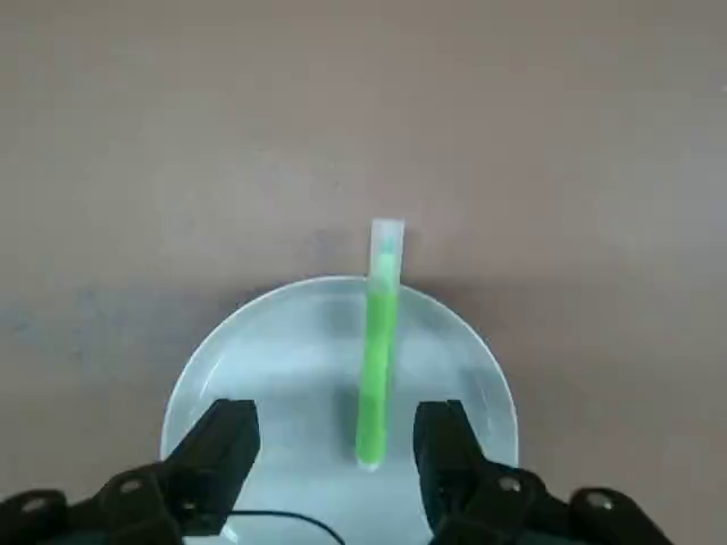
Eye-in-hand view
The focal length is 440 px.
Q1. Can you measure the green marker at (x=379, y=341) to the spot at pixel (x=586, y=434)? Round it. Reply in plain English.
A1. It comes to 14 centimeters.

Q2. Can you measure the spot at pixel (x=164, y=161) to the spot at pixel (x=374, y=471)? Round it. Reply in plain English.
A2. It comes to 20 centimeters.

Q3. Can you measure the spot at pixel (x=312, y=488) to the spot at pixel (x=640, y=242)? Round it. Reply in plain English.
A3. It comes to 23 centimeters.

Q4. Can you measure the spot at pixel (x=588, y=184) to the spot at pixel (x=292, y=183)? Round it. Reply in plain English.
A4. It comes to 17 centimeters.

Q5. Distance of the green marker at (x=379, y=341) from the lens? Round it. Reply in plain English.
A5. About 22 centimeters.

